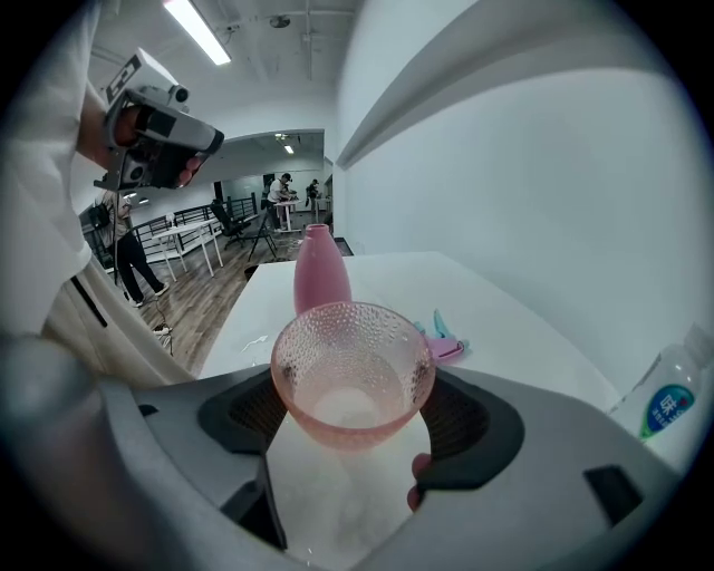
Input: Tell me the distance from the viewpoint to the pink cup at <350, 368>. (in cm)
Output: 10.3 cm
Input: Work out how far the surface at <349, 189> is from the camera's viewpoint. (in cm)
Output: 251.7 cm
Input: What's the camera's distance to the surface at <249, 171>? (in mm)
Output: 4198 mm
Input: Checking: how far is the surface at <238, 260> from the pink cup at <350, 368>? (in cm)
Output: 325.2 cm
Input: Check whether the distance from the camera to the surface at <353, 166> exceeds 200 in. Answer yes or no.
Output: no
